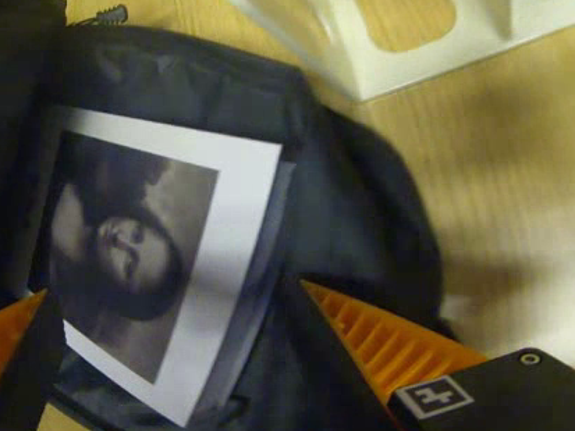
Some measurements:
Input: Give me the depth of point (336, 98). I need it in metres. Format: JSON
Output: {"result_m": 0.221}
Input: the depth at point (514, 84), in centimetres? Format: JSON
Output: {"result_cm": 17.9}
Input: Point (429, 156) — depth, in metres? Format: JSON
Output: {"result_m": 0.199}
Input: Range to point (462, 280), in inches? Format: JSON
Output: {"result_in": 7.4}
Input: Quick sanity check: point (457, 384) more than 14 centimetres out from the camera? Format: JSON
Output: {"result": false}
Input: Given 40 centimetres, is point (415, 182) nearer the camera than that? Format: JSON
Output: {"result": true}
